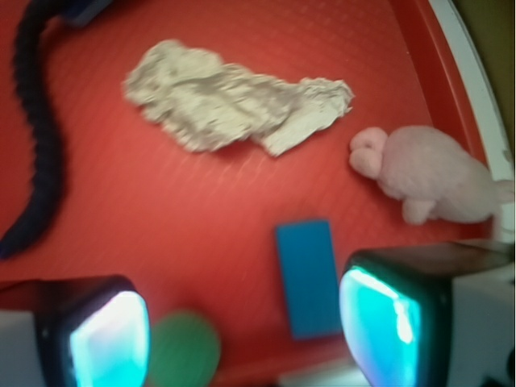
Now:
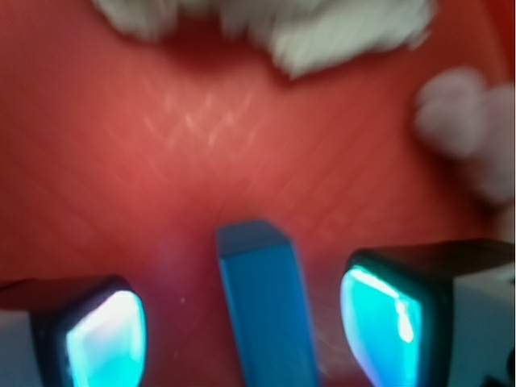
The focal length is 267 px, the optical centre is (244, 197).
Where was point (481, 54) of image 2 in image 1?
[396, 102]
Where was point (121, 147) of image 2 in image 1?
[202, 206]
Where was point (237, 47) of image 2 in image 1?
[247, 146]
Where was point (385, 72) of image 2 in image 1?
[329, 137]
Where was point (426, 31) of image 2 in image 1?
[353, 102]
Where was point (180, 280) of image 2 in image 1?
[240, 265]
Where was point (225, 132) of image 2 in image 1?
[249, 189]
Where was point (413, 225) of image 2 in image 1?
[361, 217]
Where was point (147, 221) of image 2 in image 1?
[220, 239]
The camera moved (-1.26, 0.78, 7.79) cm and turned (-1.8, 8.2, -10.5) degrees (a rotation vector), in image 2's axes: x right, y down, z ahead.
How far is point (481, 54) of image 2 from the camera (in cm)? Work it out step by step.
Same point in image 1: (396, 102)
Lens distortion: too large to triangulate
Depth by eye ≈ 9.1 cm
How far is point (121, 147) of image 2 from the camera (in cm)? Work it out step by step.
Same point in image 1: (202, 206)
Lens distortion: small
With the camera's turn undone = (202, 206) rotated by (1.8, -8.2, 10.5) degrees = (162, 186)
Shift in x = 162 - 121 = 41 px
Pixels from centre = 162 - 244 = -82 px
Depth = (focal length · move right - pixels from centre · move ahead) / shift = (267 · (-1.26) - (-82) · 7.79) / 41 = (-336.42 - (-638.78)) / 41 = 302.36 / 41 = 7.4 cm
